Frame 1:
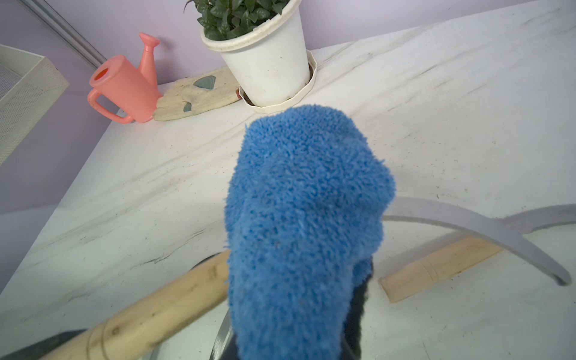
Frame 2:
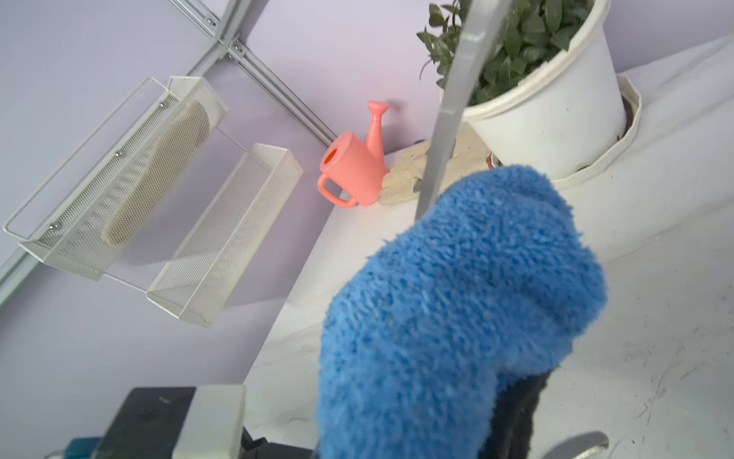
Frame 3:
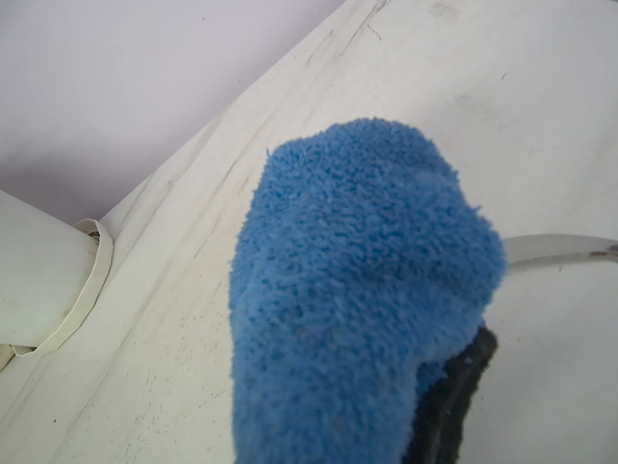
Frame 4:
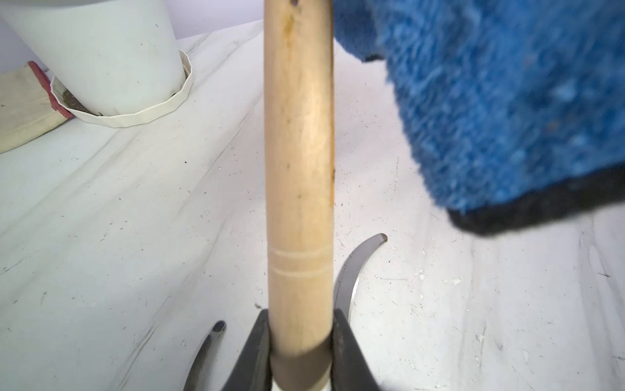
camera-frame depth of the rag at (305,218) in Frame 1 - 6 cm
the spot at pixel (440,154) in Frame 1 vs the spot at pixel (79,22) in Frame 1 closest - the spot at pixel (440,154) in Frame 1
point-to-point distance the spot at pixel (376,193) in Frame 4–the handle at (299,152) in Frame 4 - 23 cm
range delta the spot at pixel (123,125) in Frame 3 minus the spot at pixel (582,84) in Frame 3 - 22 cm
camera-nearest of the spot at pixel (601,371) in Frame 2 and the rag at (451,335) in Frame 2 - the rag at (451,335) in Frame 2
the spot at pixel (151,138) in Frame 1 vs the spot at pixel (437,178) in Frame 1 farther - the spot at pixel (151,138) in Frame 1
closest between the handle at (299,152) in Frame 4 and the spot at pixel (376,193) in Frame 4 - the handle at (299,152) in Frame 4
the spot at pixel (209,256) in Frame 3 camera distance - 30 cm
